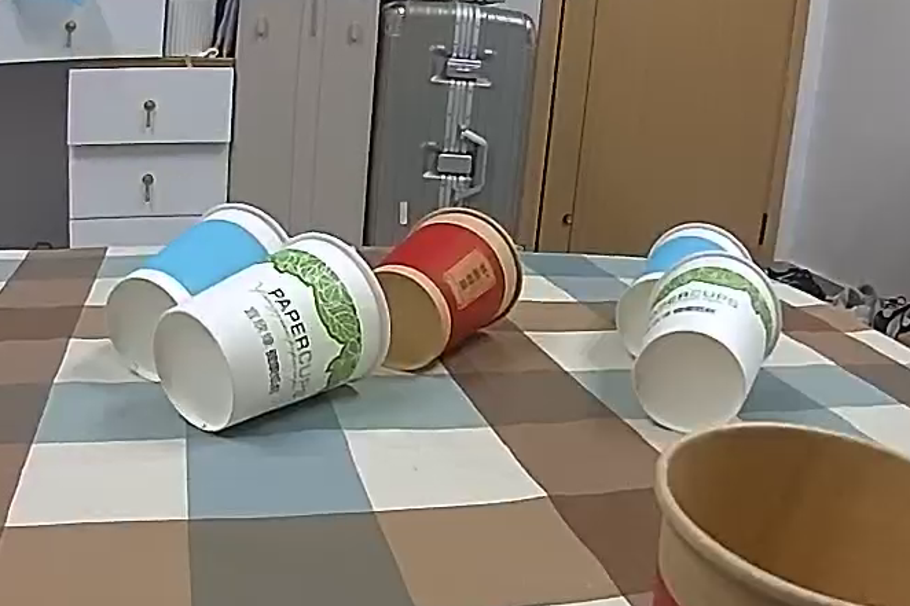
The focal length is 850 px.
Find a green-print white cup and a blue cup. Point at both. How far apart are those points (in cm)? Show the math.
Green-print white cup: pixel (296, 326), depth: about 34.3 cm
Blue cup: pixel (227, 238), depth: about 40.3 cm
Difference in the image plane: about 7.1 cm
Depth difference = 40.3 - 34.3 = 6.0 cm
Straight-line distance = sqrt(difference in the image plane^2 + depth difference^2) = sqrt(7.1^2 + 6.0^2) = 9.3 cm
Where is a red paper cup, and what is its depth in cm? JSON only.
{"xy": [808, 548], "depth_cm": 18.4}
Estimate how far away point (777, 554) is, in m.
0.186
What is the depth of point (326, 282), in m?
0.359
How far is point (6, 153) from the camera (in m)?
1.875
